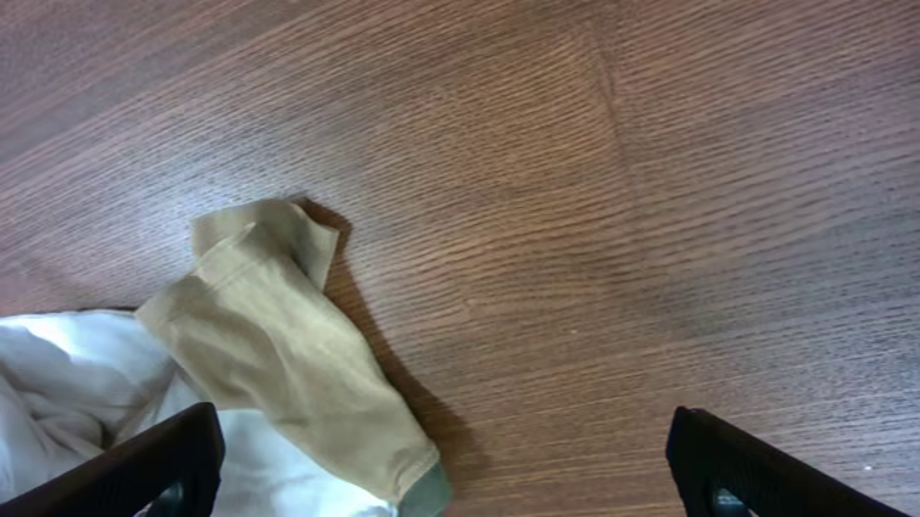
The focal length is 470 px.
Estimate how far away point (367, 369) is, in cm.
20.0
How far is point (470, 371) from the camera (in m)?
0.203
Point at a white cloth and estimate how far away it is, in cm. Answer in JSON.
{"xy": [94, 382], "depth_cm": 24.8}
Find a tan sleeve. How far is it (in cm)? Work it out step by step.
Location: (256, 335)
Opposite edges: (194, 229), (418, 477)
Size in the image = sqrt((418 - 194)**2 + (477 - 229)**2) = 334 px
Real size ~ 15.4 cm
Depth = focal length * real size / size in the image = 470 * 15.4 / 334 = 21.7 cm
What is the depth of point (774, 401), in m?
0.180
